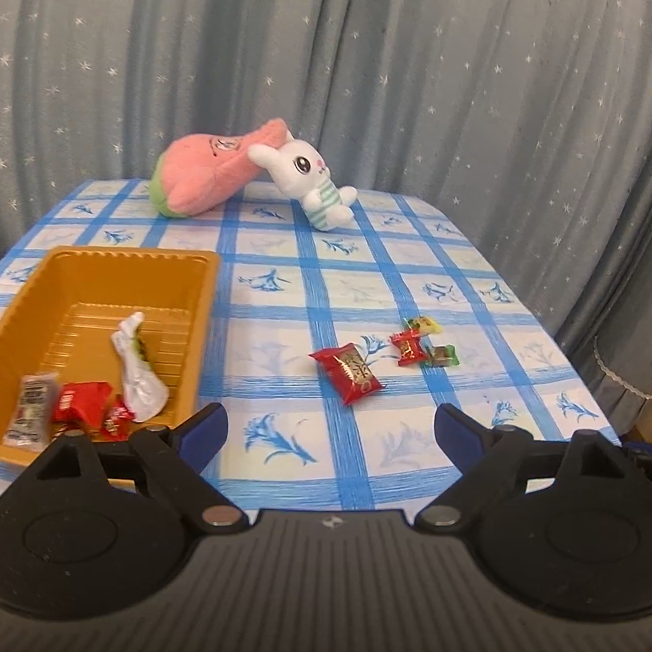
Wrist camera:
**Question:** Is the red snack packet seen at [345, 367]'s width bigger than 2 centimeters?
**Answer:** yep

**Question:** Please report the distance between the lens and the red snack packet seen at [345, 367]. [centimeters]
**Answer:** 34.6 centimeters

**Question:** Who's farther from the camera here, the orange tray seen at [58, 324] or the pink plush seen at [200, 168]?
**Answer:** the pink plush

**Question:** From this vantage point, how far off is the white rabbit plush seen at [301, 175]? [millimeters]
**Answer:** 533 millimeters

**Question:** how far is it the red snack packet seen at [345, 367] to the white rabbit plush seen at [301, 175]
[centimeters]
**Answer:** 32.5 centimeters

